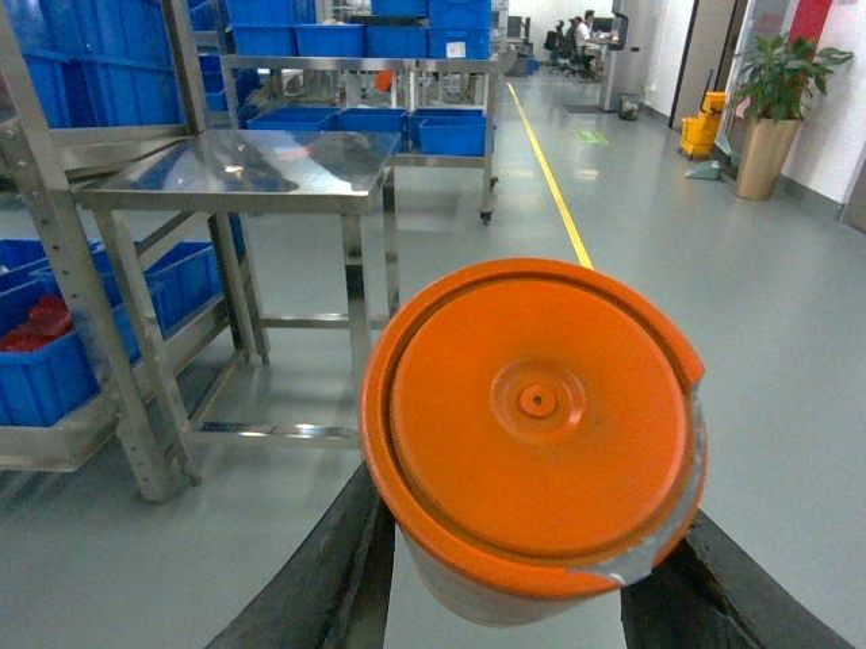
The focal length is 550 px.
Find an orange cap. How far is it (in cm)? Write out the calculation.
Location: (528, 426)
Edges: (516, 592), (541, 259)
Size in the image = √((541 - 516)² + (592 - 259)²) = 334 px
Physical size ≈ 4.0 cm
Distance = focal length · physical size / size in the image = 550 · 4.0 / 334 = 6.6 cm
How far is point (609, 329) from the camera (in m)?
0.068
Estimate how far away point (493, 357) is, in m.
0.068
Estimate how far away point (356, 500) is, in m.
0.072
